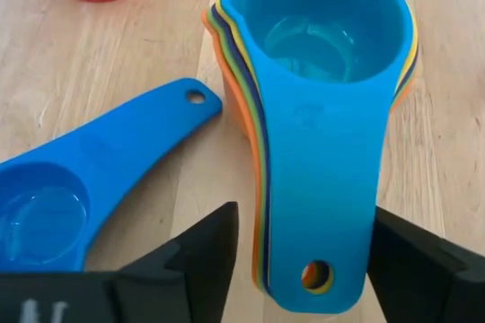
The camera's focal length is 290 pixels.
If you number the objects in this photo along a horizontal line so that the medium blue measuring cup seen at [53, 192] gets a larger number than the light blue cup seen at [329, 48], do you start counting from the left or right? right
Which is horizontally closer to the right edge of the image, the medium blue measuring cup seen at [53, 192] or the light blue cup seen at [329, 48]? the light blue cup
